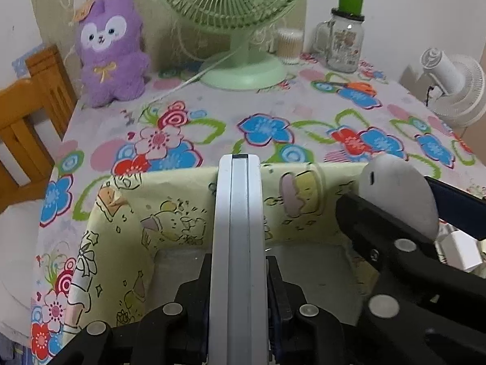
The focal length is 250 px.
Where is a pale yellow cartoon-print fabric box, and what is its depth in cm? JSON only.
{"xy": [120, 234], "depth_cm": 15.0}
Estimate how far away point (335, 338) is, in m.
0.058
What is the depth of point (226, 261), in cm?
8.8
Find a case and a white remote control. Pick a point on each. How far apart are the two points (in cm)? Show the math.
Case: at (399, 197), depth ≈ 9.1 cm
White remote control: at (237, 279), depth ≈ 8.4 cm
Difference across the image ≈ 7.5 cm
Depth difference = 9.1 − 8.4 = 0.7 cm
Straight-line distance = √(difference across the image² + depth difference²) = √(7.5² + 0.7²) = 7.5 cm
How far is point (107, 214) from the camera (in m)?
0.140
